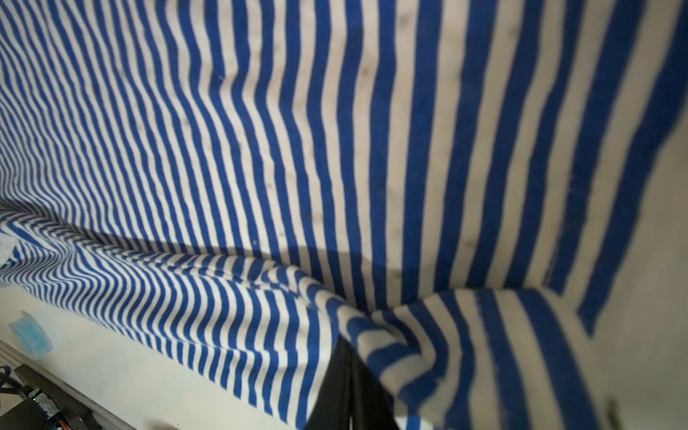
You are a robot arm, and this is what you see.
In terms of distance from the camera, does point 492,171 exceed point 216,113? -> No
Tell me the distance between the camera and point 416,157. In mm, please. Number only. -> 71
Which one is deeper in the image, point 81,256 or point 141,76? -> point 81,256
Measure point 91,213 to point 141,76, straight line. In mm, please. Number only. -> 103
